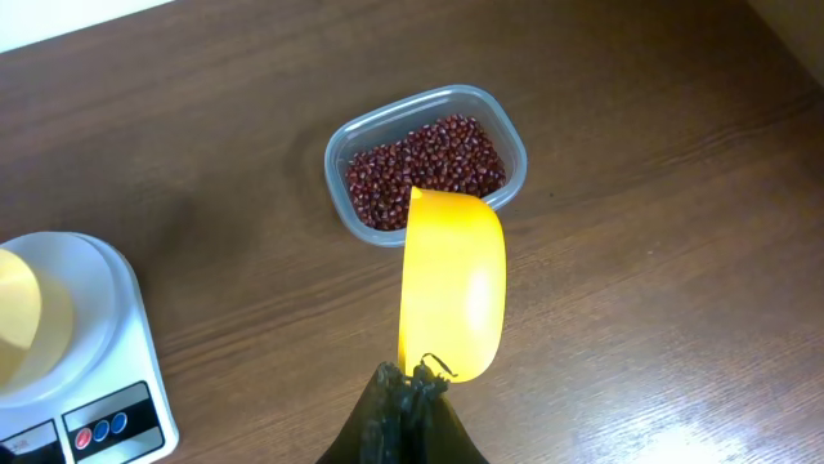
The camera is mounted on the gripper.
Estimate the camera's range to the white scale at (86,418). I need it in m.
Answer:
The depth is 0.330 metres.
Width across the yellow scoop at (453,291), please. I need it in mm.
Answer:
The yellow scoop at (453,291): about 26 millimetres.
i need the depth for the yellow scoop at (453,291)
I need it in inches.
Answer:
4.0 inches or so.
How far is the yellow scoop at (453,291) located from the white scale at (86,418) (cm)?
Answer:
Roughly 37.6 centimetres in a straight line.
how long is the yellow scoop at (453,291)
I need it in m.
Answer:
Around 0.045 metres, longest side.
